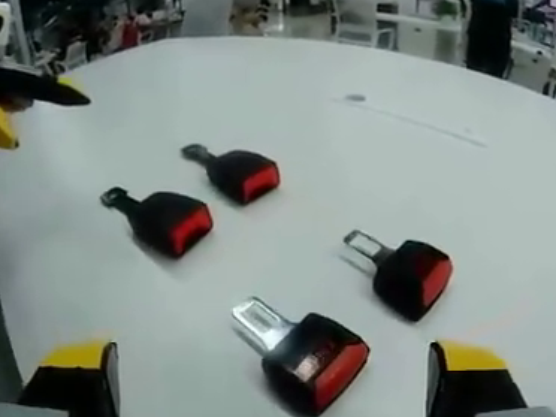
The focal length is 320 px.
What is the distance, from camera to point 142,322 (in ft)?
0.688

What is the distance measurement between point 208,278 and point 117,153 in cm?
31.8

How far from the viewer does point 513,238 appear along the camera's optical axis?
0.817ft

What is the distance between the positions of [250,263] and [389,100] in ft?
1.464

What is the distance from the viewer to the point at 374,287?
0.721 ft

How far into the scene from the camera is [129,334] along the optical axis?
0.660 feet

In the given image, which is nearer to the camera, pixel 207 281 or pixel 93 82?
pixel 207 281

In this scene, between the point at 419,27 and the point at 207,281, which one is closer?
the point at 207,281

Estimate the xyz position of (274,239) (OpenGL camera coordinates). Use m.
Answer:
(-0.003, -0.027, -0.275)

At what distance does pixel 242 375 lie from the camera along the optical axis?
17.8cm

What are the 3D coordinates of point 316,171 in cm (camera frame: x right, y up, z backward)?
(4.4, 4.3, -35.9)

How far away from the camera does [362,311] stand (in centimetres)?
21.1

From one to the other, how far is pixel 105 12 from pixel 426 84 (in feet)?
19.972

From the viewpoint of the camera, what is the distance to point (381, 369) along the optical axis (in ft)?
0.568

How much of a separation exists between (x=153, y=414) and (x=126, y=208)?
22.8 cm

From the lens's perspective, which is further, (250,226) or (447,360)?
(250,226)

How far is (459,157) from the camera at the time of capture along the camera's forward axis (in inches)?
14.66

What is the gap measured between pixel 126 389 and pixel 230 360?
0.245ft

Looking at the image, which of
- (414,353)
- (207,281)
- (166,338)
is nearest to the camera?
(414,353)

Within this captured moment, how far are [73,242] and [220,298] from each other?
7.26 inches

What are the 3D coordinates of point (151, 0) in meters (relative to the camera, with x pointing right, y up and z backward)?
(-2.304, 3.934, -4.664)

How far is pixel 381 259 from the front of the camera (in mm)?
230

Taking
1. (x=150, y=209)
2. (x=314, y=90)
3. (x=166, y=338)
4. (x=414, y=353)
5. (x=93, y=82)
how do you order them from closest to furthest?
1. (x=414, y=353)
2. (x=166, y=338)
3. (x=150, y=209)
4. (x=314, y=90)
5. (x=93, y=82)
